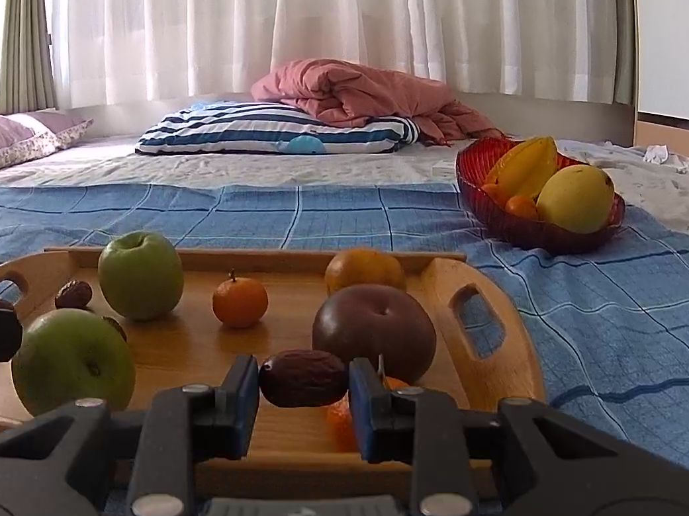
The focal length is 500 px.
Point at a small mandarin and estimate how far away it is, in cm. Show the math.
Pixel: (241, 302)
Endpoints: (221, 323), (259, 281)
Size in pixels = √((259 − 221)² + (323 − 281)²) = 57 px
True size ≈ 3.7 cm
Depth = focal length × true size / size in pixels = 500 × 3.7 / 57 = 32.5 cm
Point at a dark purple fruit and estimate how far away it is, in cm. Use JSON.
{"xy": [374, 332], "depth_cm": 23.7}
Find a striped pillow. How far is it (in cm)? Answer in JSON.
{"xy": [271, 130], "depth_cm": 118.7}
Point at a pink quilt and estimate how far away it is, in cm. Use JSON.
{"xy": [363, 90], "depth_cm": 118.6}
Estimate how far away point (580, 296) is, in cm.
36.1
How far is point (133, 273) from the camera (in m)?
0.307
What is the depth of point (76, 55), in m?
1.677
